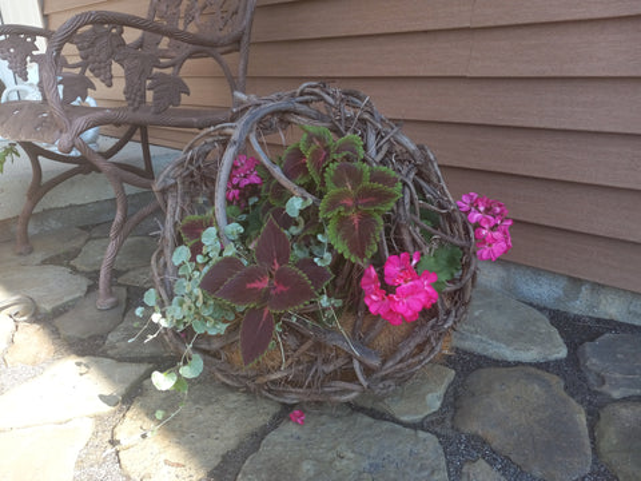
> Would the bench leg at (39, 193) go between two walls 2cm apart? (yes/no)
no
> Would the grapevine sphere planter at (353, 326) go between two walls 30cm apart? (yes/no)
no
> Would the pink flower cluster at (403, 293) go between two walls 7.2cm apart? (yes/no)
no
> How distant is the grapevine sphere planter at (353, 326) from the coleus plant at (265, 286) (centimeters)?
18
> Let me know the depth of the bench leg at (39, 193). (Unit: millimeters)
1730
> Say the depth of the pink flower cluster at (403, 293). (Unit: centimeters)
91
